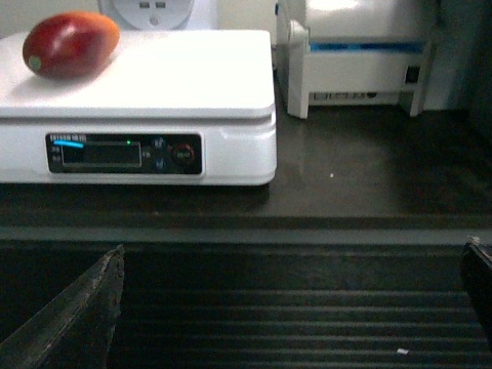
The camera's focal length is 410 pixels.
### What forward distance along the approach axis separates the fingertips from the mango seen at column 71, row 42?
Around 28.8 cm to go.

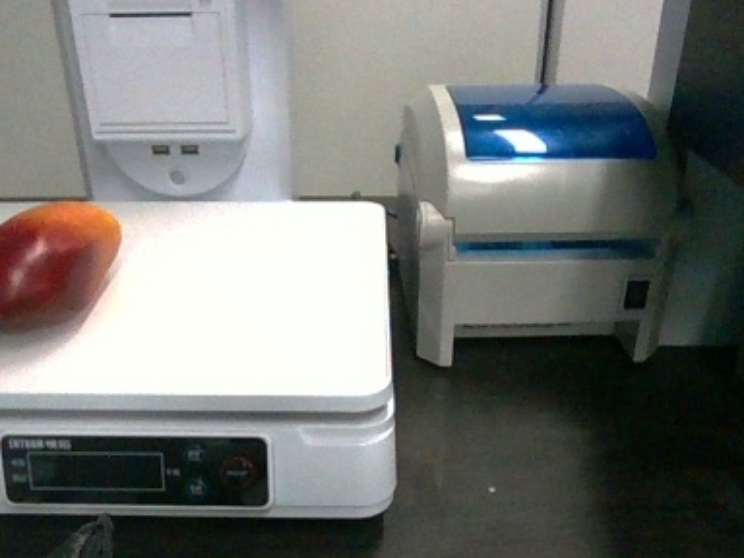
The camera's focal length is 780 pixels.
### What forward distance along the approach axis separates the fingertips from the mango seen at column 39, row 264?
Around 29.0 cm to go.

